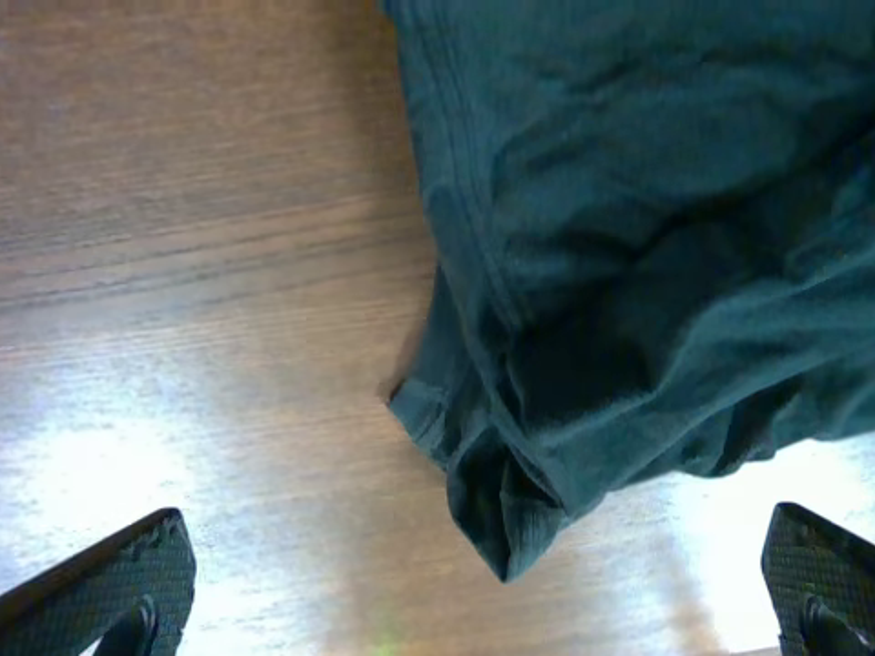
For the fingertips to be even with the dark grey-green cloth garment seen at (742, 199), the arm must advance 12.4 centimeters.
The sideways and vertical offset from the gripper's axis to the dark grey-green cloth garment seen at (742, 199) is 8.7 centimeters to the right and 2.5 centimeters up.
